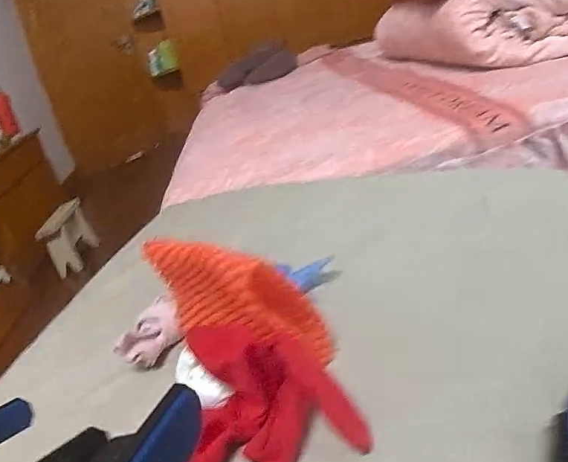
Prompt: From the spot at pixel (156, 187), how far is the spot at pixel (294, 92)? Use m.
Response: About 1.669 metres.

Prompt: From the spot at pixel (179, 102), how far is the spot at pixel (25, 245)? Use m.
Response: About 1.781 metres.

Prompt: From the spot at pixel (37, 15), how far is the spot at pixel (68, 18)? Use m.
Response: About 0.322 metres.

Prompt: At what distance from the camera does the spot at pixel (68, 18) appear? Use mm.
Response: Its depth is about 3291 millimetres.

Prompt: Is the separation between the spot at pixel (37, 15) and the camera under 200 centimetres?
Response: no

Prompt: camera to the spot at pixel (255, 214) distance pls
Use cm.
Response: About 55.4 centimetres.

